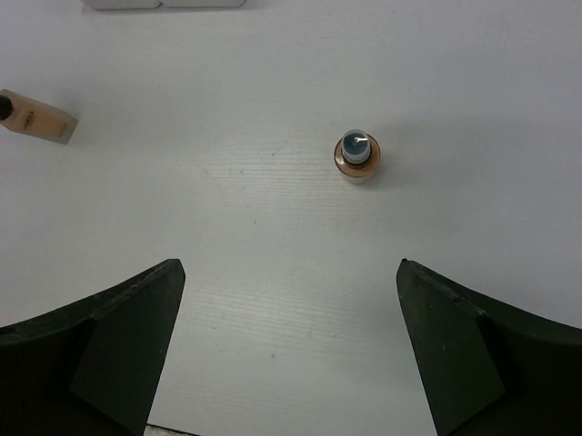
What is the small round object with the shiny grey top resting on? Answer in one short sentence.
It is resting on a flat, pale surface.
With respect to the gripper, is the small round gold-rimmed tube near <357, 154> located on the left or on the right?
right
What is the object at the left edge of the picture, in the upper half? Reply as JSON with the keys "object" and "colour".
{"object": "small container with a dark end", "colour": "tan"}
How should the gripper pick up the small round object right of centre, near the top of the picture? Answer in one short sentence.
Close the fingers gently around its sides so it doesn't tip over.
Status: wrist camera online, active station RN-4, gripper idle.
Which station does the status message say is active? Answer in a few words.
Station RN-4
